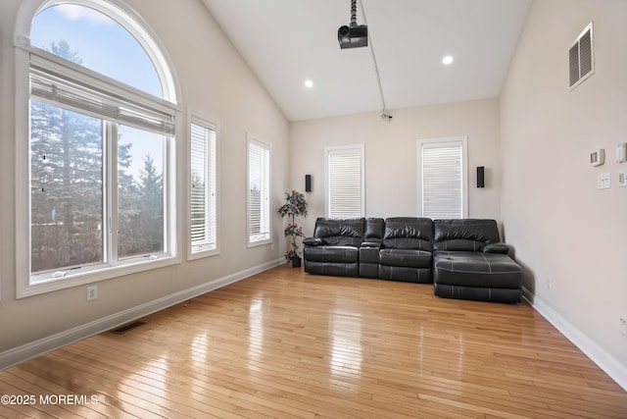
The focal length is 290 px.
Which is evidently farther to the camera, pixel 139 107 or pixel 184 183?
pixel 184 183

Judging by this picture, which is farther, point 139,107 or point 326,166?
point 326,166

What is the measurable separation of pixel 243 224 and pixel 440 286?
331 cm

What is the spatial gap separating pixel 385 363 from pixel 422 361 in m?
0.30

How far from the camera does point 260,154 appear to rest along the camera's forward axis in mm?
5828

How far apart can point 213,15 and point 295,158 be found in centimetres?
321

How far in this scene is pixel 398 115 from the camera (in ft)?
20.0

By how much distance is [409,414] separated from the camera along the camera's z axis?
5.59 ft

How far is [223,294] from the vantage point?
162 inches

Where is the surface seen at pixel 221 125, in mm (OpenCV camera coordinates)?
(-1460, -1343, 4602)

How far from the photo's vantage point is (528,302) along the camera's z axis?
3.73 metres

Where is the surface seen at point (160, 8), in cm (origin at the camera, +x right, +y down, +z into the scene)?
(-187, -245, 353)

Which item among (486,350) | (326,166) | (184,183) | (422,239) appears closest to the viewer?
(486,350)

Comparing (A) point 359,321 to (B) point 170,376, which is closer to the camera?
(B) point 170,376

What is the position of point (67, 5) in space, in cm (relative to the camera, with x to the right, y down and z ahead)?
(-236, -195, 277)

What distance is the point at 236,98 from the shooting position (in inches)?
196

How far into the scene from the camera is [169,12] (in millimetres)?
3660

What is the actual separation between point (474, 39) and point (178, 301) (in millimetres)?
5655

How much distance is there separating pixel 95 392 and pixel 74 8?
135 inches

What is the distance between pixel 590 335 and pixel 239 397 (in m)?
2.83

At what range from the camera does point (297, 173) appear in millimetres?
6848

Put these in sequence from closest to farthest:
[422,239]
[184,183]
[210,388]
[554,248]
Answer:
[210,388]
[554,248]
[184,183]
[422,239]

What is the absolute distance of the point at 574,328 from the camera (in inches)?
104
